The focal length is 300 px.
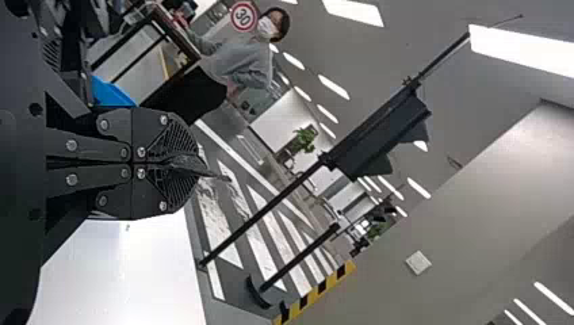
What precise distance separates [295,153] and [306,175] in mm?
4917

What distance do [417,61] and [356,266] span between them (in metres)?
2.585

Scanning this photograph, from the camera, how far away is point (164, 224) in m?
0.548

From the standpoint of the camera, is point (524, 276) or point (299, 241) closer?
point (524, 276)

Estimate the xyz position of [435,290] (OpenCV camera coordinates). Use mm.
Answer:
(921, 830, 1871)

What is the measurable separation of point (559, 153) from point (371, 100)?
3914 mm

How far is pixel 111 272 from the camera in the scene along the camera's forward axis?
36.9 centimetres

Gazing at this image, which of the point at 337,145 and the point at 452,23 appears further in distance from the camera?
the point at 452,23

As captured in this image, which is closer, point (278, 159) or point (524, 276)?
point (524, 276)

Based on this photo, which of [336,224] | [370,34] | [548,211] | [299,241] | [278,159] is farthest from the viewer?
[278,159]

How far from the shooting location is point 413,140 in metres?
2.039

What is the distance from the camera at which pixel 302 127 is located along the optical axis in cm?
684.0

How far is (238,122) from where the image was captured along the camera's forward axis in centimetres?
692.5

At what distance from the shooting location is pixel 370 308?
6.619ft

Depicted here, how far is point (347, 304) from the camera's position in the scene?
2.116 metres

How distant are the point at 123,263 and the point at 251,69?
1.930m

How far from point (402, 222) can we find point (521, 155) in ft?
3.122

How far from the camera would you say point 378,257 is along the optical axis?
2.190 m

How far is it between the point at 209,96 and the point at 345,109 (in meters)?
4.734

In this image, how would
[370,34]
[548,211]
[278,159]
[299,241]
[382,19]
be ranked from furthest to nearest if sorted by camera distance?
[278,159] → [299,241] → [370,34] → [382,19] → [548,211]

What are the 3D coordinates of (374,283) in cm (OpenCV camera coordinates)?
(59.3, 88.0, 210.0)

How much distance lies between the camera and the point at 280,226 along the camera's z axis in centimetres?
487.8

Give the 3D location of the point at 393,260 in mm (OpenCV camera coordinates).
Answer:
(737, 722, 2124)
